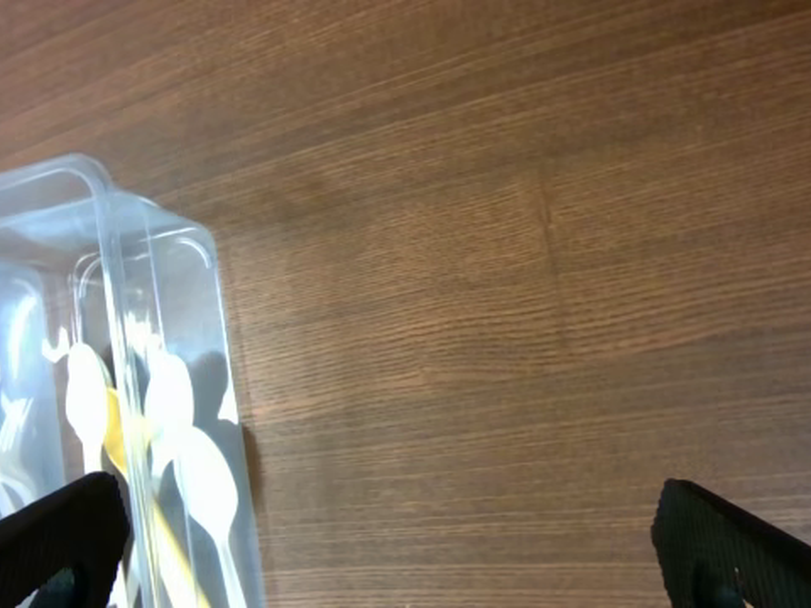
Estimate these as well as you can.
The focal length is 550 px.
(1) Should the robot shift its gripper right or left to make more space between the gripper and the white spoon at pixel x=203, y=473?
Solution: Right
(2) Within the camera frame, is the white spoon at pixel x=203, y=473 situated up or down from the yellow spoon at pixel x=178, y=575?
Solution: Up
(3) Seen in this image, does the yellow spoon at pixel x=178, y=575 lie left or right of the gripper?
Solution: Left
